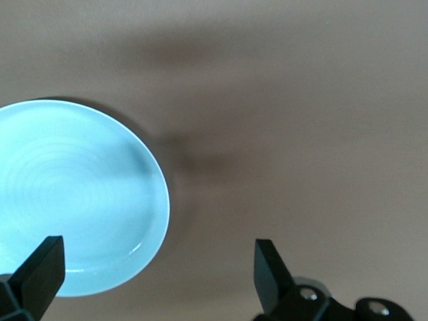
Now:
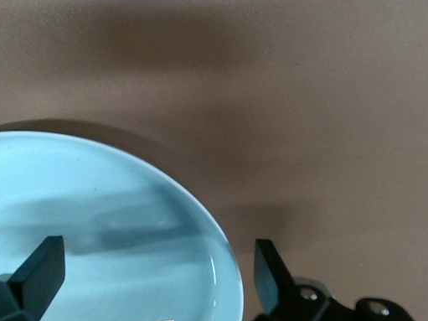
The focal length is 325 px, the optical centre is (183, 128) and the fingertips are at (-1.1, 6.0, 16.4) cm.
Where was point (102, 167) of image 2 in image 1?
[90, 124]
